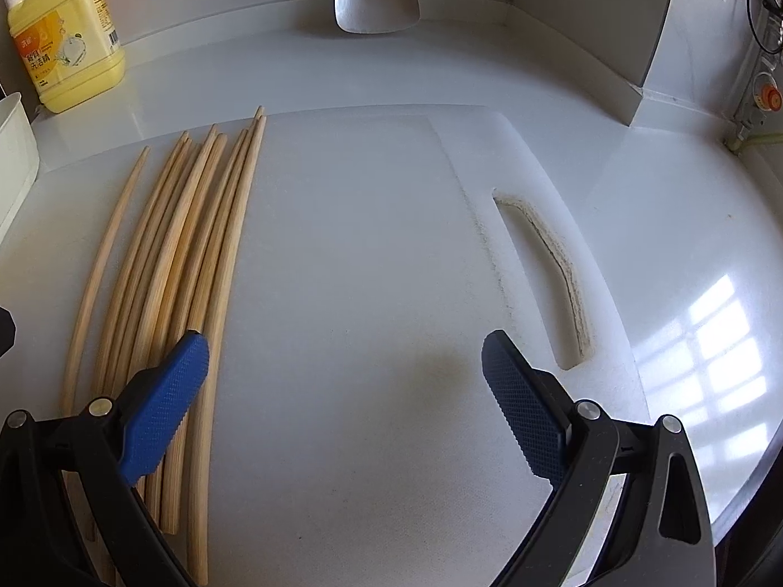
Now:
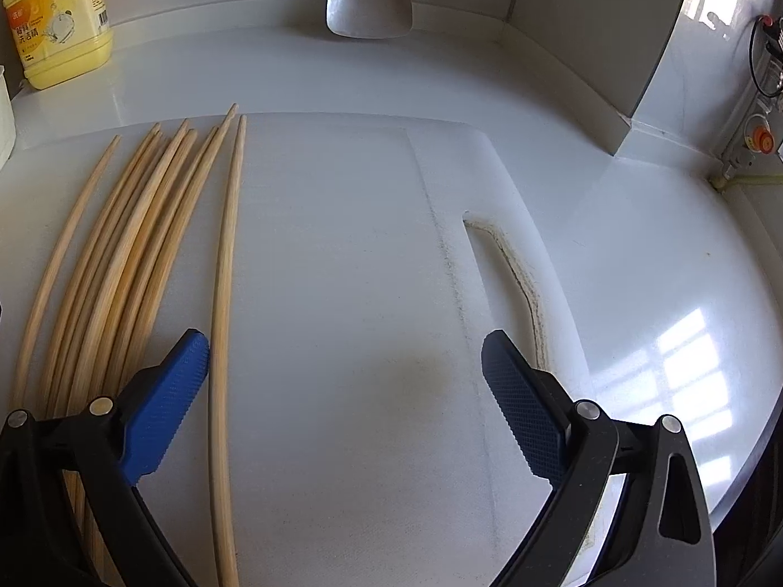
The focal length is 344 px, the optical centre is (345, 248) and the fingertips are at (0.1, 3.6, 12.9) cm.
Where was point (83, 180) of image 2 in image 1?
[116, 192]
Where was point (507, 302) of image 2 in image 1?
[542, 272]
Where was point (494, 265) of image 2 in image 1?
[526, 238]
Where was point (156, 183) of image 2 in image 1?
[193, 187]
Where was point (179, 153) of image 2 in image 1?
[212, 156]
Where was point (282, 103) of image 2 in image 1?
[304, 102]
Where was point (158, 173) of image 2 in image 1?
[194, 177]
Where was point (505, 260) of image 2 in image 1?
[537, 232]
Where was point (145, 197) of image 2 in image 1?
[184, 200]
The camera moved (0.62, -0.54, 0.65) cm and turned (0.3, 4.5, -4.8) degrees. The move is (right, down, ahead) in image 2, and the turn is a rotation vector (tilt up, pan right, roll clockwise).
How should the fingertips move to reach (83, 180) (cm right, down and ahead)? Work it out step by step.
In image 1: (116, 192)
Lens distortion: too large to triangulate
Depth ≈ 16.4 cm
Right of the camera ≈ -16.2 cm
Down from the camera ≈ -4.2 cm
Offset = (right, down, depth) − fingertips = (-16.2, -4.2, 16.4) − (0.1, 3.6, 12.9) = (-16.3, -7.8, 3.5) cm
Is that point where the fingertips would close? no
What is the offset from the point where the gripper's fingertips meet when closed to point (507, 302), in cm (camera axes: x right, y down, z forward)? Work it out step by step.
In image 1: (542, 272)
Lens distortion: significant, but it mostly cancels in the depth
Without the rotation = (542, 272) rotated by (-0.3, -4.5, 4.8) degrees = (505, 287)
Parallax in y = 287 − 302 = -15 px
Pixels from centre = 287 − 248 = 39 px
Depth = (focal length × move down − pixels from centre × move ahead) / parallax = (344 × (-0.54) − 39 × 0.65) / (-15) = (-185.76 − 25.35) / (-15) = -211.11 / (-15) = 14.1 cm
Right of the camera ≈ 7.2 cm
Down from the camera ≈ 2.4 cm
Offset = (right, down, depth) − fingertips = (7.2, 2.4, 14.1) − (0.1, 3.6, 12.9) = (7.1, -1.2, 1.2) cm
Is that point where the fingertips would close? no
